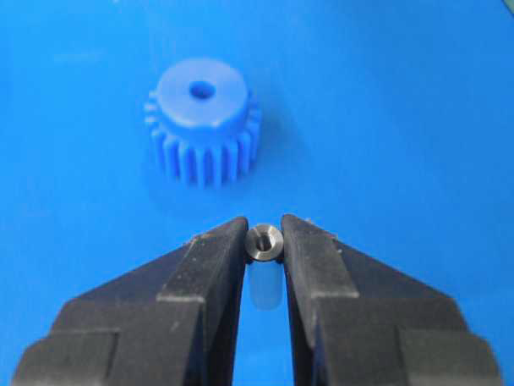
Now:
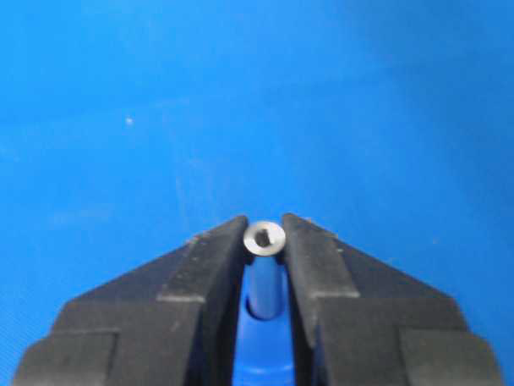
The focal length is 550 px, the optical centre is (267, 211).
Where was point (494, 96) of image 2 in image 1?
[389, 12]
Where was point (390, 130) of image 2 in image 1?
[309, 28]
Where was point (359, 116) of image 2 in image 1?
[288, 18]
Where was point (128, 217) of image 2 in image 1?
[112, 69]
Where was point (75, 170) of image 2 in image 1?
[74, 38]
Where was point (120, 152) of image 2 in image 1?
[108, 29]
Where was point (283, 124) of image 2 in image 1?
[231, 19]
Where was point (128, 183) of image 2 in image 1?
[113, 48]
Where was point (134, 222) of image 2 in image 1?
[116, 72]
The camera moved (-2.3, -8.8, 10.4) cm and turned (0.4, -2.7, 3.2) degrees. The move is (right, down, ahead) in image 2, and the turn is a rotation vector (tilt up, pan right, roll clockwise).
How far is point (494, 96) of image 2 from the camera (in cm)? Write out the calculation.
Same point in image 1: (389, 12)
Lens distortion: small
Without the rotation = (389, 12) rotated by (-0.4, 2.7, -3.2) degrees = (405, 7)
Disparity in x = 405 − 494 = -89 px
Pixels from centre = 405 − 267 = 138 px
Depth = (focal length × move right − pixels from centre × move ahead) ÷ disparity = (550 × (-2.3) − 138 × 10.4) ÷ (-89) = (-1265 − 1435.2) ÷ (-89) = -2700.2 ÷ (-89) = 30.3 cm
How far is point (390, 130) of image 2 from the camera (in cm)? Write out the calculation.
Same point in image 1: (309, 28)
Lens distortion: small
Without the rotation = (309, 28) rotated by (-0.4, 2.7, -3.2) degrees = (325, 29)
Disparity in y = 29 − 130 = -101 px
Pixels from centre = 29 − 211 = -182 px
Depth = (focal length × move down − pixels from centre × move ahead) ÷ disparity = (550 × (-8.8) − (-182) × 10.4) ÷ (-101) = (-4840 − (-1892.8)) ÷ (-101) = -2947.2 ÷ (-101) = 29.2 cm
